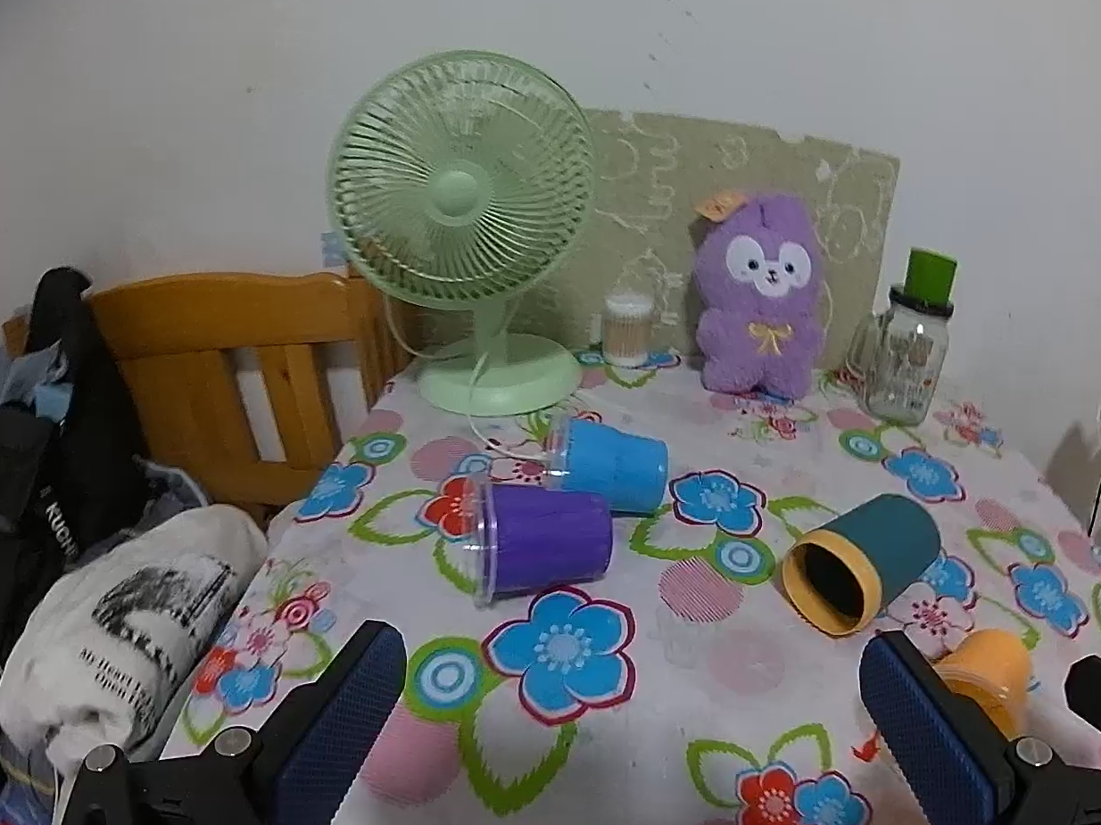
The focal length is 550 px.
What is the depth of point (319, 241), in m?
0.547
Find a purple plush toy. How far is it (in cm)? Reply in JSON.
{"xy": [759, 263], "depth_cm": 51.8}
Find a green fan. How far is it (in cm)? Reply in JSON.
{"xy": [462, 166], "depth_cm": 33.9}
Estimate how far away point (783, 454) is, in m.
0.477
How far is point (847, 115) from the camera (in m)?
0.488
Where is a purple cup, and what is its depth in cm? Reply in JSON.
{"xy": [536, 537], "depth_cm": 29.5}
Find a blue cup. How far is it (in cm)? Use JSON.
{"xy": [586, 456], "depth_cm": 35.1}
